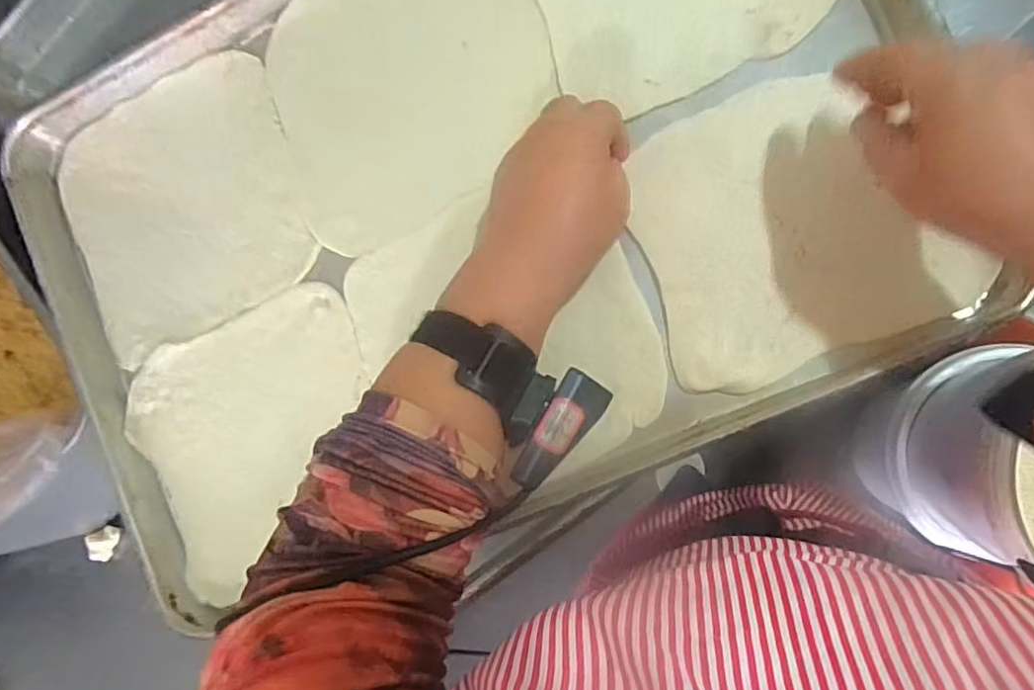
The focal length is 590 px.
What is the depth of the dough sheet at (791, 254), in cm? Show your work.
Edges: (676, 382), (992, 263)
Real size ≈ 20.9 cm
Size in the image = √((992 - 676)² + (382 - 263)²) = 338 px
Depth = focal length × real size / size in the image = 590 × 20.9 / 338 = 36.5 cm
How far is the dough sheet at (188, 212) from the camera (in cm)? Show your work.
Edges: (146, 90), (228, 322)
Real size ≈ 18.3 cm
Size in the image = √((228 - 146)² + (322 - 90)²) = 246 px
Depth = focal length × real size / size in the image = 590 × 18.3 / 246 = 43.9 cm
